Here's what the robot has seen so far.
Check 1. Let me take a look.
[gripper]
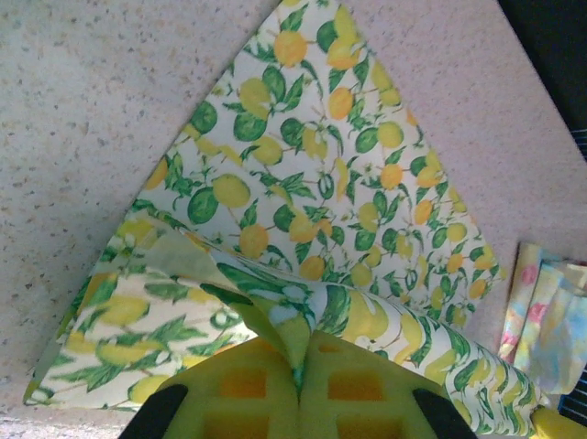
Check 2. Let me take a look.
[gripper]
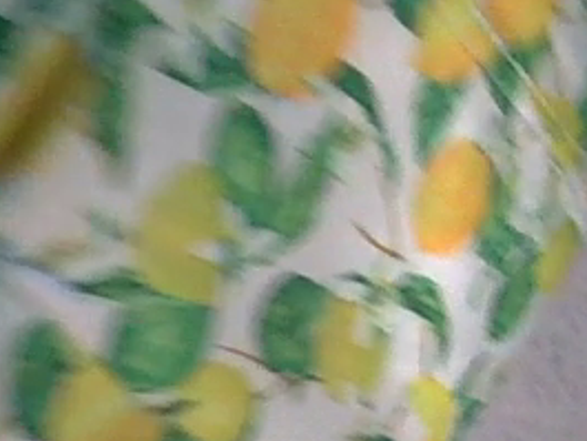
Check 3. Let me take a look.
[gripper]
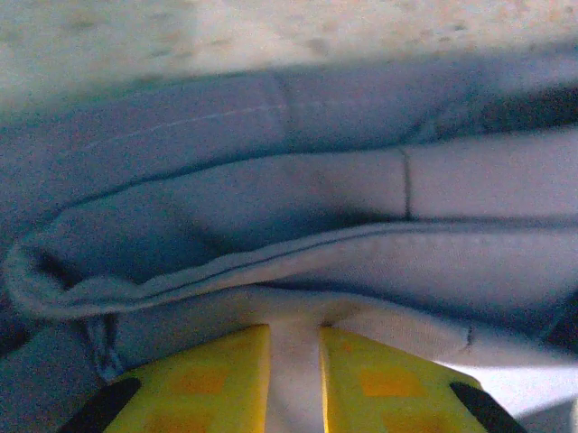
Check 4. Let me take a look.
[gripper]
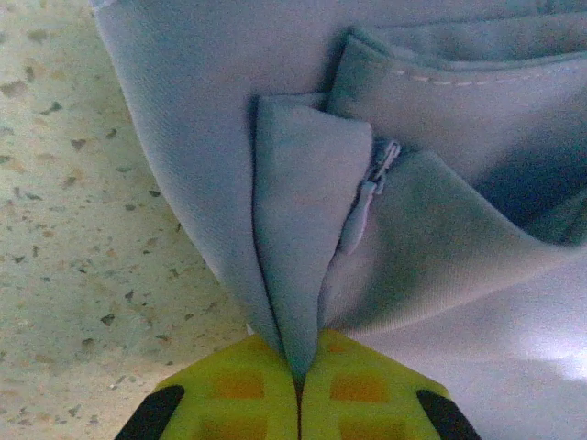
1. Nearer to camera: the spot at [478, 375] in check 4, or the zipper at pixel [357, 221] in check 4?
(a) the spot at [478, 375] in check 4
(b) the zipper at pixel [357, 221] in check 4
b
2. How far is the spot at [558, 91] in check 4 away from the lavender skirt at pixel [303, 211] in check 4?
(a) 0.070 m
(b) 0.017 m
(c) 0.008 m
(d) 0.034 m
a
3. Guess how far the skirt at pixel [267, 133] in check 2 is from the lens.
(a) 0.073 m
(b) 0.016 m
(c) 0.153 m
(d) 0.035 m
c
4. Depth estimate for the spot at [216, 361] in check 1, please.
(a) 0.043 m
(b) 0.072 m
b
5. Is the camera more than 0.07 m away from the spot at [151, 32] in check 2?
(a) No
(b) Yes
b
